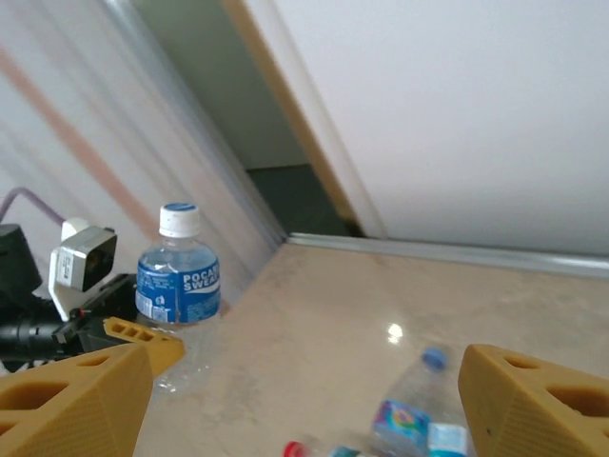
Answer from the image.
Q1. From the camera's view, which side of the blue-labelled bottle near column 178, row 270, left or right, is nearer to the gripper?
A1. Right.

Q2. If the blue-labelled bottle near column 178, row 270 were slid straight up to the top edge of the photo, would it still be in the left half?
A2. Yes.

